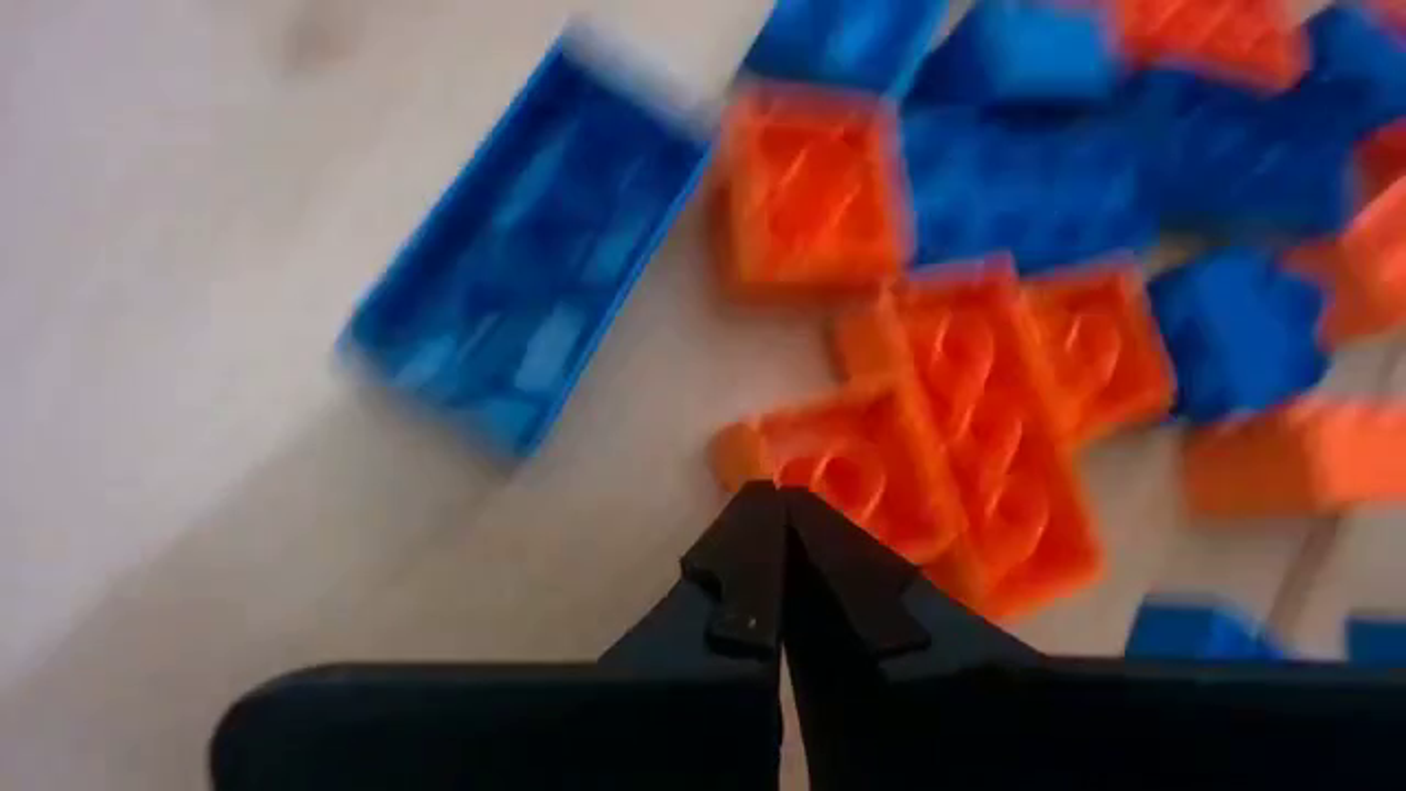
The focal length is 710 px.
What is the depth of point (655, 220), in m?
0.123
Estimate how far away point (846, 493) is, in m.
0.125
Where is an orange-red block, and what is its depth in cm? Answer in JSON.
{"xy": [1310, 460], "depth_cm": 15.0}
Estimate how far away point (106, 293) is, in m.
0.107
